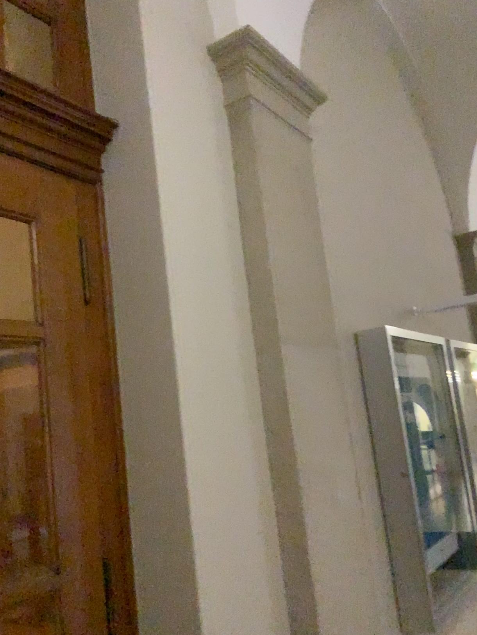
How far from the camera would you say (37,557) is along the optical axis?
2777 mm

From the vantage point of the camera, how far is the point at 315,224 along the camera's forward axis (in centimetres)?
285

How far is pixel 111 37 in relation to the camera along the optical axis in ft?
7.19

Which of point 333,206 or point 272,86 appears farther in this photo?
point 333,206

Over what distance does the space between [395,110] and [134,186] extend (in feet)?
11.6

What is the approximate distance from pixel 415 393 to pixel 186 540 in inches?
87.2

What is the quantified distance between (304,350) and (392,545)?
120 centimetres

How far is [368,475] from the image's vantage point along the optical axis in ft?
10.0

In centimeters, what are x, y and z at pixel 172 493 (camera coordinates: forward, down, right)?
(189, 54, -20)

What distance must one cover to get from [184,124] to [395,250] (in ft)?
7.81

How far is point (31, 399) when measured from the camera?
3052 millimetres

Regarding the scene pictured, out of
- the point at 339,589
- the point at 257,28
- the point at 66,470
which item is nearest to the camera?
the point at 66,470

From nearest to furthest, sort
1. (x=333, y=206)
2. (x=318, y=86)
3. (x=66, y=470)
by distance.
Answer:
(x=66, y=470) → (x=333, y=206) → (x=318, y=86)

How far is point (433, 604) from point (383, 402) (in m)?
1.39

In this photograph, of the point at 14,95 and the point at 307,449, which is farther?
the point at 307,449

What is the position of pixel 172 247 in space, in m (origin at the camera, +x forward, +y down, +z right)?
(2.05, -0.23, -0.22)

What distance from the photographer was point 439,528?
148 inches

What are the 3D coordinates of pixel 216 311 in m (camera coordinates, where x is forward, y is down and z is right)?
(2.21, -0.02, -0.08)

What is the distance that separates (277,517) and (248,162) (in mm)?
1345

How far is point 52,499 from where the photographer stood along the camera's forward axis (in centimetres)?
176

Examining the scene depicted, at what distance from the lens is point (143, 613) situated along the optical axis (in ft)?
6.25

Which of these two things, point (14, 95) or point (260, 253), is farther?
point (260, 253)

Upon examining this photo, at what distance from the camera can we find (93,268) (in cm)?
209
